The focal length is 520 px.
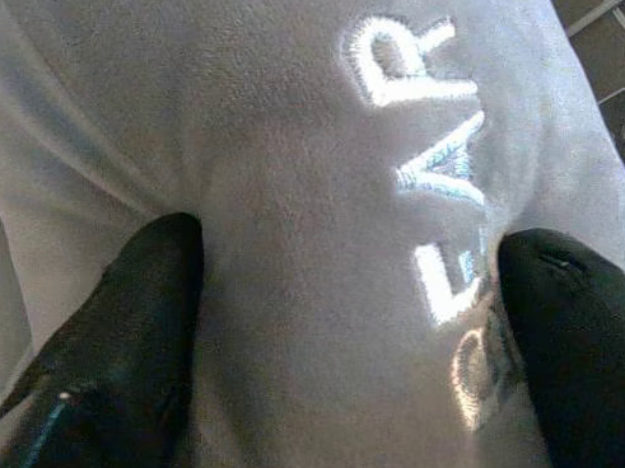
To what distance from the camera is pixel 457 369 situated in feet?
0.24

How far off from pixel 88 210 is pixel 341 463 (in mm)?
68

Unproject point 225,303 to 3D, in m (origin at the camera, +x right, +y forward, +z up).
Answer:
(-0.013, 0.080, -0.011)

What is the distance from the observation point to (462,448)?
0.07 metres

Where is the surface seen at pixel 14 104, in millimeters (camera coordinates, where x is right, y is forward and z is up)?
(-56, 96, 24)

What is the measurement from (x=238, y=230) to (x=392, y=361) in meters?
0.03

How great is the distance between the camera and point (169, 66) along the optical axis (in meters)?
0.08

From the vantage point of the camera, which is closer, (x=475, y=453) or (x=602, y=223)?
(x=475, y=453)

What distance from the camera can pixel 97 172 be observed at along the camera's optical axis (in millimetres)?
96

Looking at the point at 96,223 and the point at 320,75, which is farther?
the point at 96,223

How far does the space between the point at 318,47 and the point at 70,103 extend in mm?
46

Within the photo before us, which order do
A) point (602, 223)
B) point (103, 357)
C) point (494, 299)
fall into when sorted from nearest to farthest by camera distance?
point (103, 357) → point (494, 299) → point (602, 223)

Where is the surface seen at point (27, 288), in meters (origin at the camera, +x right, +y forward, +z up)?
(-0.064, 0.118, -0.012)

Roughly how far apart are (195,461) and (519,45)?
9.7 centimetres

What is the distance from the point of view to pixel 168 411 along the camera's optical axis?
0.245ft

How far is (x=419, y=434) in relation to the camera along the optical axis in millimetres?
71

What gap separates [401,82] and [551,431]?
0.06 meters

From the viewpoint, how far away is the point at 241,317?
0.253 feet

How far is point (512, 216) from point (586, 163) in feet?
0.10

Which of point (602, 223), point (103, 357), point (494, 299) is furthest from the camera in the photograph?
point (602, 223)

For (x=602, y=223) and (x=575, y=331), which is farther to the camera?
(x=602, y=223)

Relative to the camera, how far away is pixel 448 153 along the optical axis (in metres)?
0.08

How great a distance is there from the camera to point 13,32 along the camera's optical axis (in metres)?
0.09
